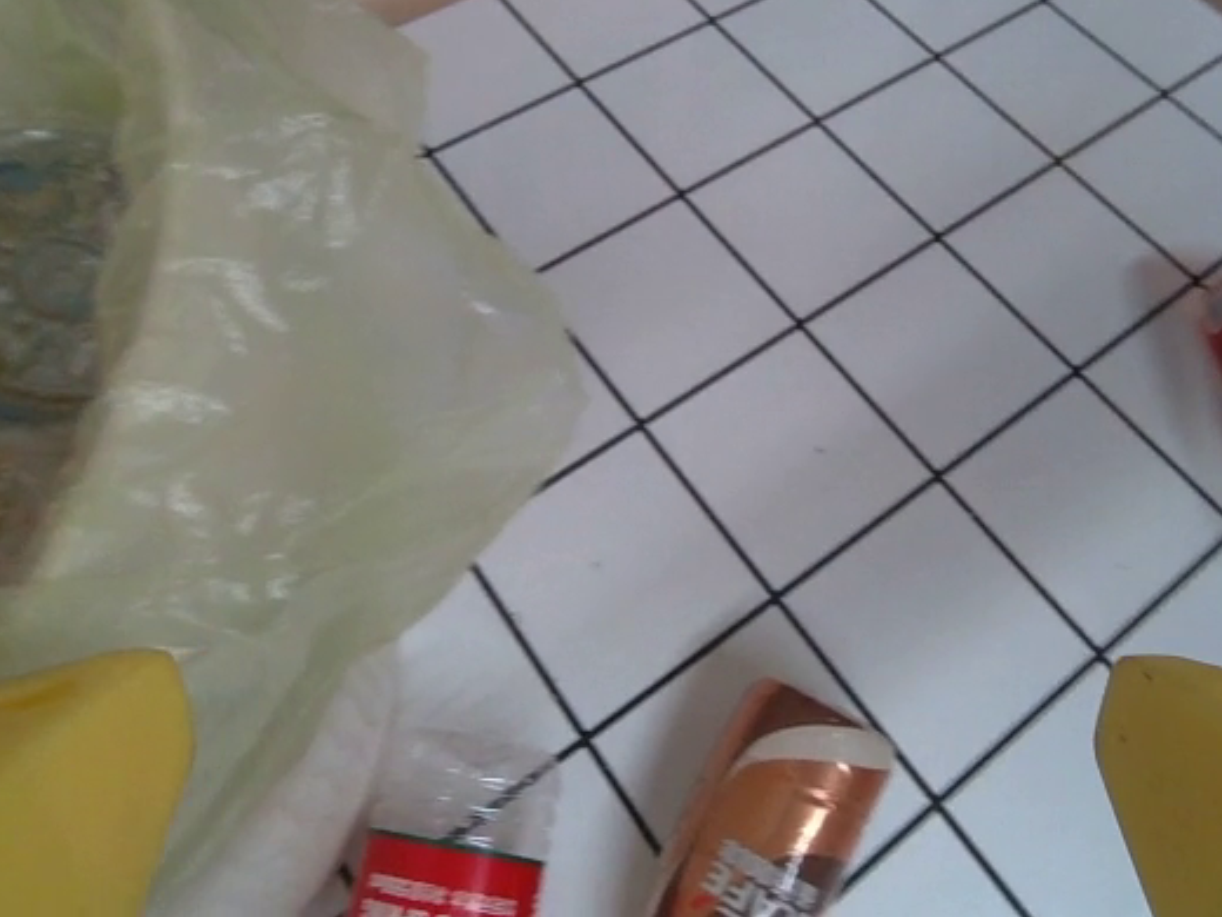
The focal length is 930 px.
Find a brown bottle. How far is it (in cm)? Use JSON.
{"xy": [788, 814], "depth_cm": 30.5}
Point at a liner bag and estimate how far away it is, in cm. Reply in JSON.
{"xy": [236, 379], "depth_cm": 11.6}
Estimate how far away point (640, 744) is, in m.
0.37
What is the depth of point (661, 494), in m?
0.42
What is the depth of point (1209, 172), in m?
0.54
